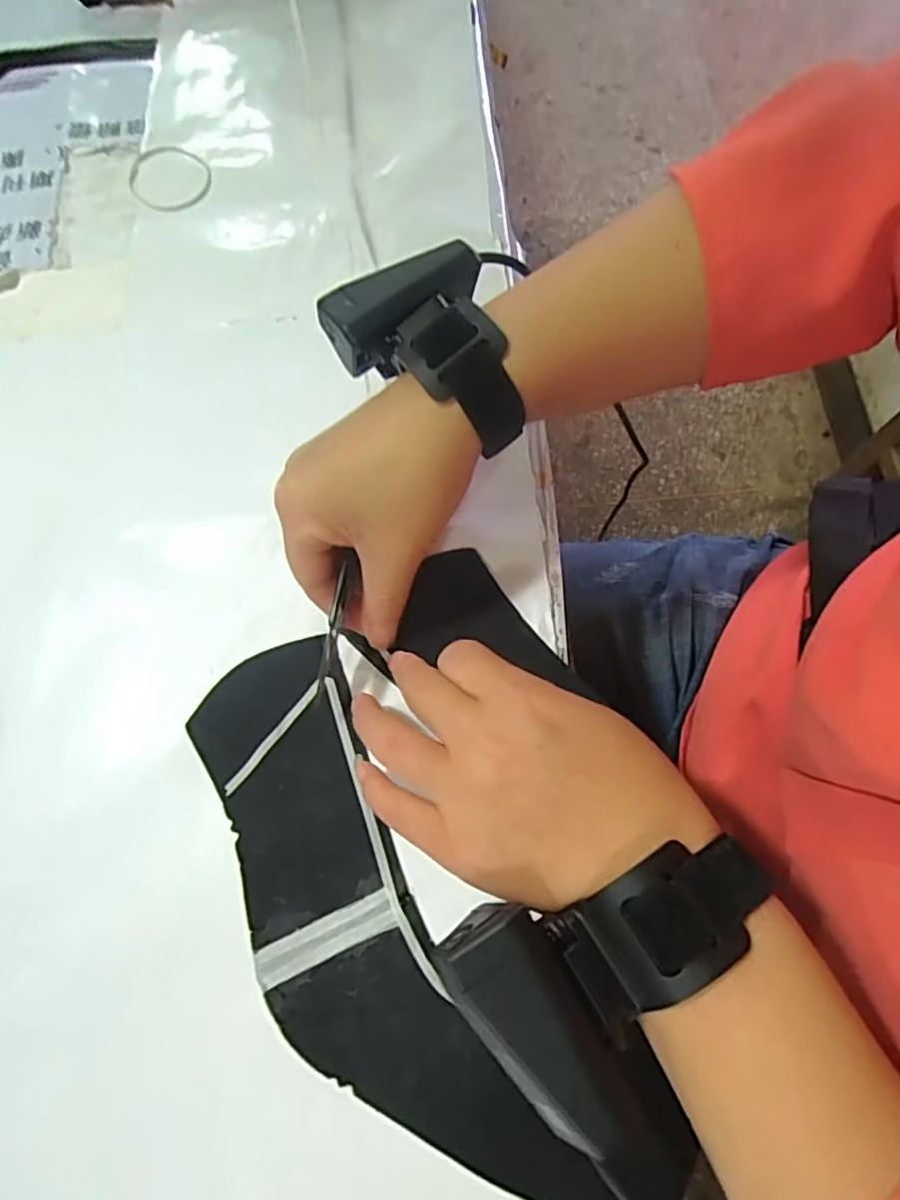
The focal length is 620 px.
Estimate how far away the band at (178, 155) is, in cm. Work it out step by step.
Edges: (127, 179), (212, 179)
True size ≈ 5.7 cm
Apparent size = 212 - 127 = 85 px
Depth = focal length * true size / apparent size = 620 * 5.7 / 85 = 41.6 cm
